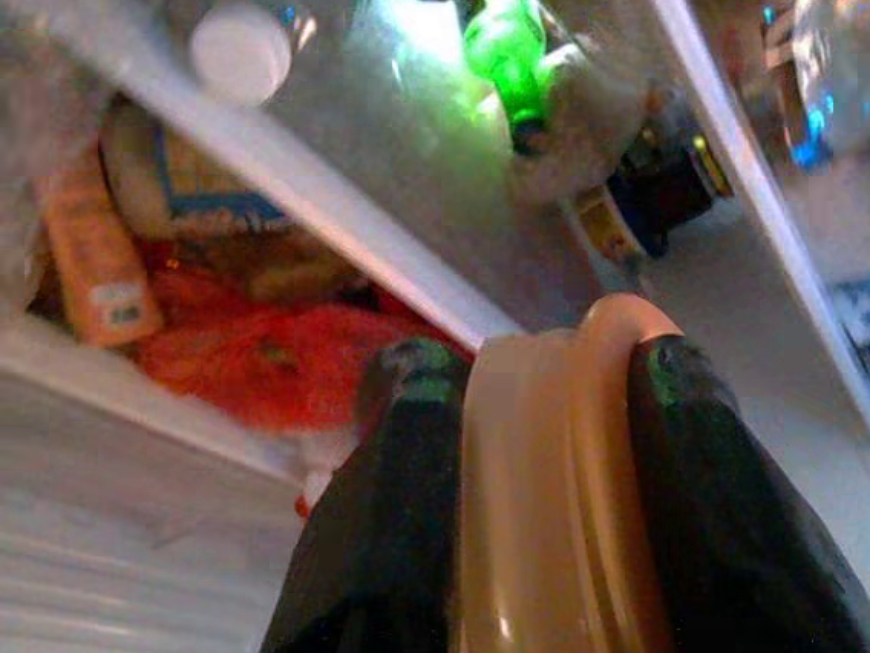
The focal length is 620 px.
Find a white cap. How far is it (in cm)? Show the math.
Location: (239, 42)
Opposite edges: (207, 86), (275, 17)
Size in pixels = √((275 - 207)² + (86 - 17)²) = 97 px
Physical size ≈ 3.3 cm
Distance = focal length · physical size / size in pixels = 620 · 3.3 / 97 = 21.1 cm
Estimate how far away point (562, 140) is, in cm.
44.8
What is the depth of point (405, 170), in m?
0.340
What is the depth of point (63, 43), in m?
0.175
